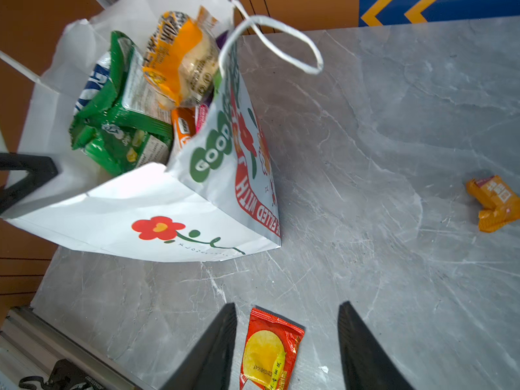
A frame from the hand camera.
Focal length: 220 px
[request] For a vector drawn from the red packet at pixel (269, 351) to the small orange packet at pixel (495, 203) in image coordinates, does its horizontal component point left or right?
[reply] right
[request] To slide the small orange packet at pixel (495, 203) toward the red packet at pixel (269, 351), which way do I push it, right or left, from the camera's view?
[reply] left
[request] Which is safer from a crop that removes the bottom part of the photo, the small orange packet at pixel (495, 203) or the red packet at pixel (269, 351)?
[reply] the small orange packet
